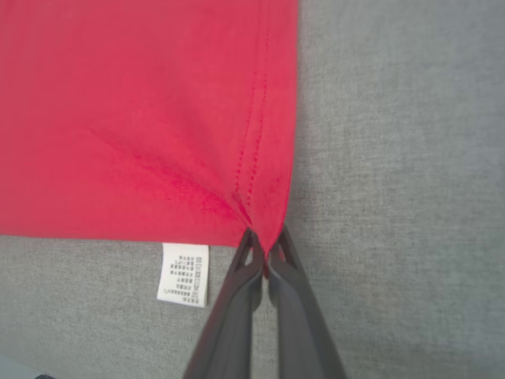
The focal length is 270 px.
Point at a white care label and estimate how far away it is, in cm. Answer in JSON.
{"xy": [187, 257], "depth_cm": 12.0}
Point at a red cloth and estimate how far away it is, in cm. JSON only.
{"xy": [107, 104], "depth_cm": 14.6}
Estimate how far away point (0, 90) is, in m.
0.19
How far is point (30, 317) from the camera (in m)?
0.17
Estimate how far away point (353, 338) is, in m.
0.09
